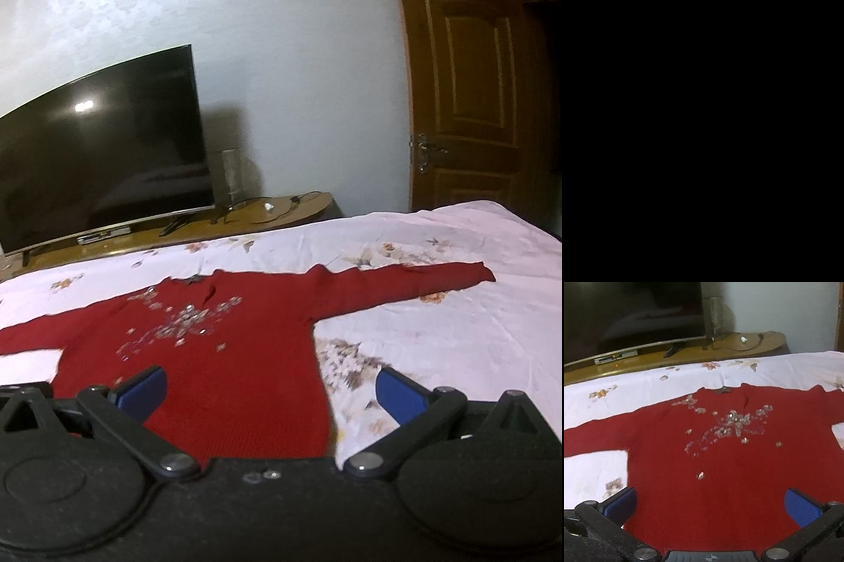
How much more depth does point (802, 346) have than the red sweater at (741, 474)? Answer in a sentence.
The difference in camera distance, point (802, 346) minus the red sweater at (741, 474), is 42.6 inches.
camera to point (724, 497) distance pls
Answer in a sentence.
Relative to the camera, point (724, 497) sits at a depth of 13.1 inches.
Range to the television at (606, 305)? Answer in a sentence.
The camera sees the television at (606, 305) at a depth of 39.9 inches.
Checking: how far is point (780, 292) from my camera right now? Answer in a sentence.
The distance between the camera and point (780, 292) comes out to 48.5 inches.
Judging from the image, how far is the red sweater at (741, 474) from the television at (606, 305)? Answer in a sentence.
distance from the red sweater at (741, 474) to the television at (606, 305) is roughly 44.5 inches
